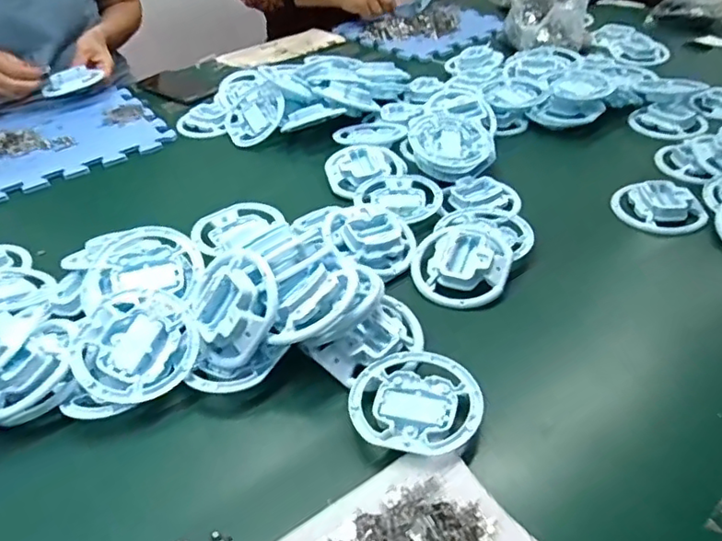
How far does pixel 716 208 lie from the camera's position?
0.699 m

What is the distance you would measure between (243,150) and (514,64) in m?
0.469

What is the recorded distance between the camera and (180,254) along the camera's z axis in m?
0.616

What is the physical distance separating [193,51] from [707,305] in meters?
1.620

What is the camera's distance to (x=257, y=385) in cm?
53.3

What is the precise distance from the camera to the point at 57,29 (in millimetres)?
1150

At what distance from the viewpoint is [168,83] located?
4.521ft

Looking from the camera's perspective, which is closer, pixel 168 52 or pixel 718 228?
pixel 718 228

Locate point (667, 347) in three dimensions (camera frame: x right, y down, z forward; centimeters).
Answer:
(27.9, 7.0, 55.4)

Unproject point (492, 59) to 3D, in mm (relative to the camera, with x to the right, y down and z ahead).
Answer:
(233, -375, 1075)

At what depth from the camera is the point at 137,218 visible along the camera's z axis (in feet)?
2.721

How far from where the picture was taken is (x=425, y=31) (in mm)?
1273

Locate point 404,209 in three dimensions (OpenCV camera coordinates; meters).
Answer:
(0.054, -0.075, 0.747)

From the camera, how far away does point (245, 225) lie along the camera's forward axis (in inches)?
28.79

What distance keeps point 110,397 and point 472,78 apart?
0.759 meters

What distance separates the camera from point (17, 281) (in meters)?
0.670

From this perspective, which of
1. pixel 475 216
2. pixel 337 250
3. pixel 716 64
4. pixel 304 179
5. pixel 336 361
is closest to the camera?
pixel 336 361

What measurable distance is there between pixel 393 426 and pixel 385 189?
37.5 cm

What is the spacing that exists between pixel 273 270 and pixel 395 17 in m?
0.962

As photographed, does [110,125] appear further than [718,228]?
Yes

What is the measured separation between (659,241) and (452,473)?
1.312 feet

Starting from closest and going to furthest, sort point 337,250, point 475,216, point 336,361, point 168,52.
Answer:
point 336,361 < point 337,250 < point 475,216 < point 168,52

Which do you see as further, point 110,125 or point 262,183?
point 110,125
